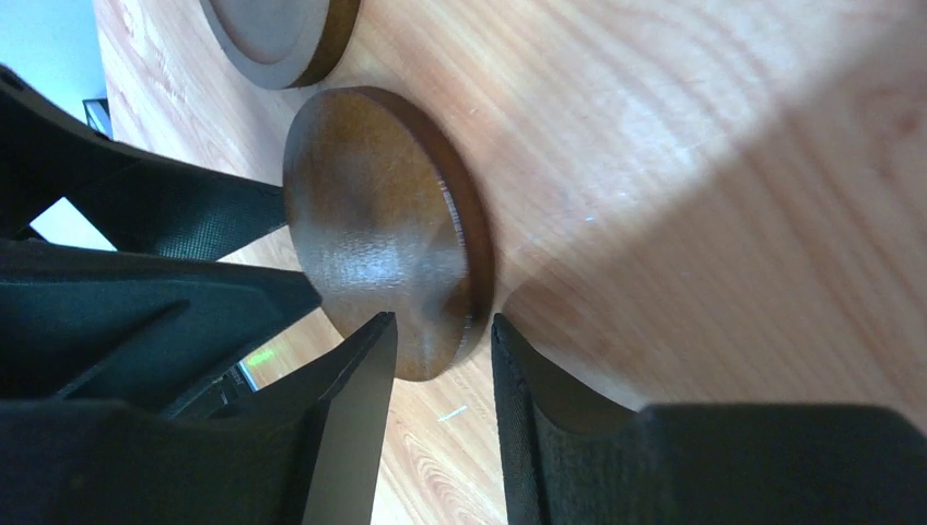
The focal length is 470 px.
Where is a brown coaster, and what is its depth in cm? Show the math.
Position in the image: (384, 208)
Opposite edges: (321, 92), (455, 360)
Size in the image = √((455 - 321)² + (360 - 92)²) = 300 px
Actual size ≈ 10.1 cm
Distance = focal length · actual size / size in the image = 470 · 10.1 / 300 = 15.8 cm
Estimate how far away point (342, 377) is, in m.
0.090
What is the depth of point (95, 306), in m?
0.120
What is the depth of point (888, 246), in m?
0.078
